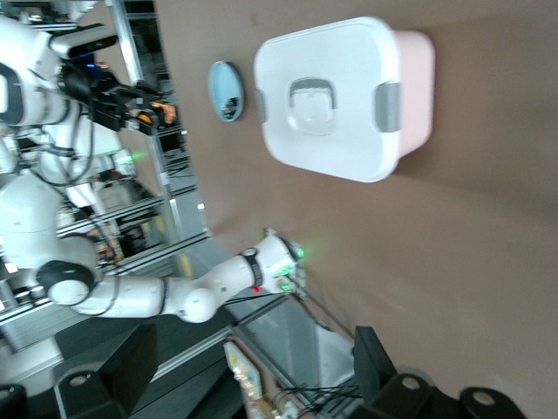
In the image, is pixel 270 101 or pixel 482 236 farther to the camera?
pixel 270 101

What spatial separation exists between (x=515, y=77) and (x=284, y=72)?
0.356 metres

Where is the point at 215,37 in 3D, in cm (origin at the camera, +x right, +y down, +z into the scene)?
(-20.4, -53.7, 104.3)

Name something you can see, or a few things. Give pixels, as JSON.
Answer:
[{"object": "held switch", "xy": [161, 112]}]

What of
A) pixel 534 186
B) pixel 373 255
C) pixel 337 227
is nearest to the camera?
pixel 534 186

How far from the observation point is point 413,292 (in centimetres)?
74.3

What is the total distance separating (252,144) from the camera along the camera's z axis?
3.547ft

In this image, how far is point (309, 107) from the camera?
593 millimetres

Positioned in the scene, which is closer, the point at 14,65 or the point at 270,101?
the point at 14,65

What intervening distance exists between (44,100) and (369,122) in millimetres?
521

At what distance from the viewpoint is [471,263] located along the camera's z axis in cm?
60.6

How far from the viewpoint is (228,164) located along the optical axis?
126.9 cm

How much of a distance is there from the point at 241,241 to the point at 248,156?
43.0 centimetres

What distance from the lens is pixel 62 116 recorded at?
58.0cm

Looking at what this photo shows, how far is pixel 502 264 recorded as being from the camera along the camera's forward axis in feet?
1.834

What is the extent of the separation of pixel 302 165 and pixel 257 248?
51.8 centimetres

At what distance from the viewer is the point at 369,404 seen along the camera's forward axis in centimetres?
9.2

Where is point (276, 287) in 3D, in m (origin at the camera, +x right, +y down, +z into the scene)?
(-0.015, 0.257, 1.130)
